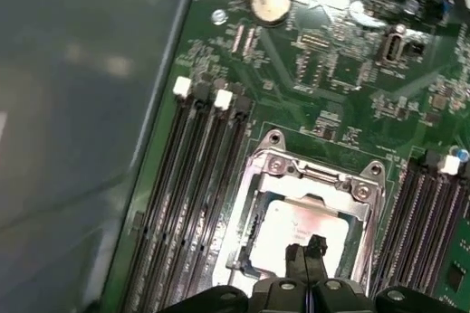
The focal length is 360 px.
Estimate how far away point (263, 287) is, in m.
0.110
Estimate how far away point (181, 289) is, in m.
0.190
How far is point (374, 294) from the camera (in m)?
0.191
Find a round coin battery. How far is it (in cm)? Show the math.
Pixel: (270, 2)
Opposite edges: (251, 3), (290, 3)
Size in pixels = 290 − 251 = 39 px
Actual size ≈ 2.0 cm
Distance from the camera = focal length × actual size ÷ size in pixels = 360 × 2.0 ÷ 39 = 18.5 cm
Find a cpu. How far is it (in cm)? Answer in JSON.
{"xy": [289, 222], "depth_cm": 18.3}
